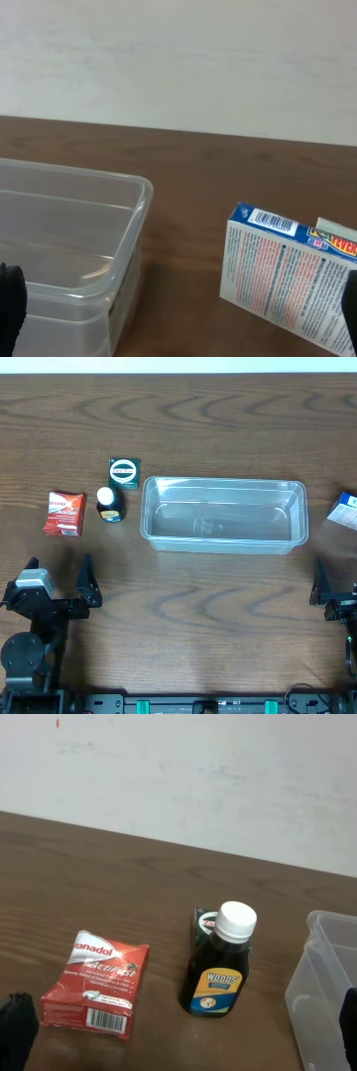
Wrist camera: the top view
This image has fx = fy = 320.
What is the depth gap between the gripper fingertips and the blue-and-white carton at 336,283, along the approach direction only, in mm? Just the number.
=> 96
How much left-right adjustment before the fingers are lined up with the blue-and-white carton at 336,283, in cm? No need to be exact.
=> right by 10
